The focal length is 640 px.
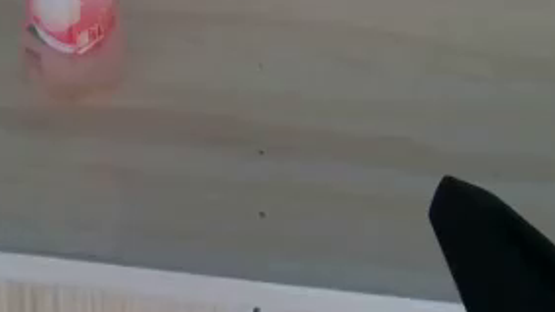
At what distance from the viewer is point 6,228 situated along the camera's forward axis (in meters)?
0.325

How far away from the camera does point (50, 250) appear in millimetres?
319

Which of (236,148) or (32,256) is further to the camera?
(236,148)

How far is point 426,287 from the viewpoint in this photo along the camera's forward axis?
34.3cm

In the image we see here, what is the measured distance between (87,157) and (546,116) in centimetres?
30.4

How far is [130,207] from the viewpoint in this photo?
35.0 cm

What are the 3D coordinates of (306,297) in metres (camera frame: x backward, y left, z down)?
(-0.333, -0.014, 0.072)

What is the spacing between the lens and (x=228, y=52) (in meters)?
0.481

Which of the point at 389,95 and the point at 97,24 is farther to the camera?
the point at 389,95

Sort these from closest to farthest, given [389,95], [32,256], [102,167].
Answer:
1. [32,256]
2. [102,167]
3. [389,95]

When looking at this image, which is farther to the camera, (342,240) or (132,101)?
(132,101)

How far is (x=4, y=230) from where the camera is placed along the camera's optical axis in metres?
0.324

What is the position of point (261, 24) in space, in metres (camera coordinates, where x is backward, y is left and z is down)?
(-0.516, 0.015, -0.099)

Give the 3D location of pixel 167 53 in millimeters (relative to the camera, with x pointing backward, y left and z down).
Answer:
(-468, 80, -72)

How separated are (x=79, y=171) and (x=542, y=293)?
0.306 meters

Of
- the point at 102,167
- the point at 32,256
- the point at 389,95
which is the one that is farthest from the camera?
the point at 389,95

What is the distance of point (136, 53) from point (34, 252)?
7.57 inches

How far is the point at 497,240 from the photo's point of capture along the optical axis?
10.9 centimetres

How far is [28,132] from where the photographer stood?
1.258ft

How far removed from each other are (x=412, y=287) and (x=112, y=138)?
0.625 ft

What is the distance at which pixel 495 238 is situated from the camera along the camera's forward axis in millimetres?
109

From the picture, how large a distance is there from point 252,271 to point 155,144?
10.8 cm

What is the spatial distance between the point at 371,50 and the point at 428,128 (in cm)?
9.1
